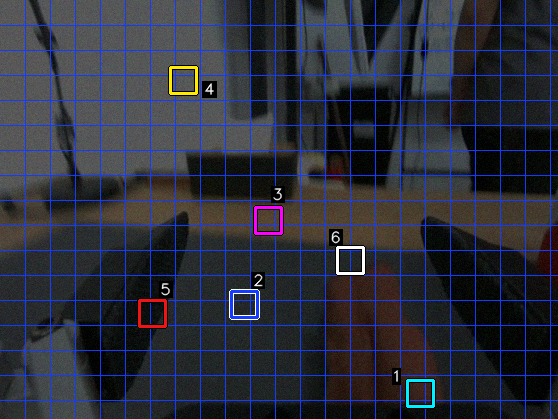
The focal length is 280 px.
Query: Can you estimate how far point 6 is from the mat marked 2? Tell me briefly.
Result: Around 6.4 in.
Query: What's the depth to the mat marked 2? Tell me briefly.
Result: 13.7 in.
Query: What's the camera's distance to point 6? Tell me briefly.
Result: Maybe 16.2 in.
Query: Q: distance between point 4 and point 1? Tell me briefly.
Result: About 35.1 in apart.
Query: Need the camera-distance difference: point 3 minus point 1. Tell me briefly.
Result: My estimate is 14.7 in.
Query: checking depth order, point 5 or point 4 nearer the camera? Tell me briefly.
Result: Point 5, by the look of it.
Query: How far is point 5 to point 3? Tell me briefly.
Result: Looks like 17.6 in.
